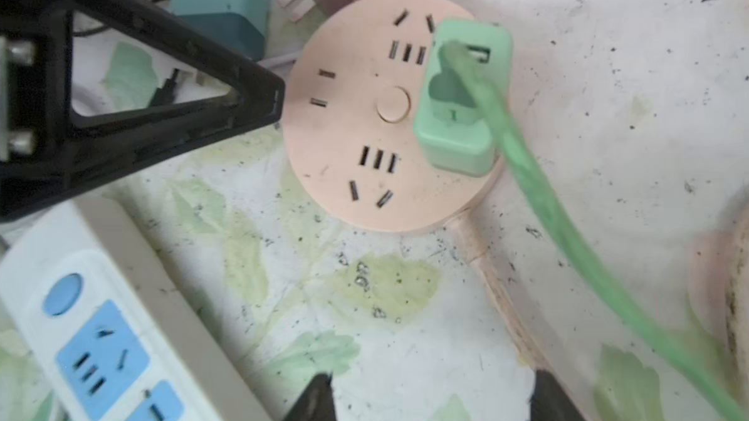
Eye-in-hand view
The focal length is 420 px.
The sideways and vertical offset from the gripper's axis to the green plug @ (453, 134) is 9 millimeters to the right and 30 millimeters up.
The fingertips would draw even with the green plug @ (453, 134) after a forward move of 66 millimeters.
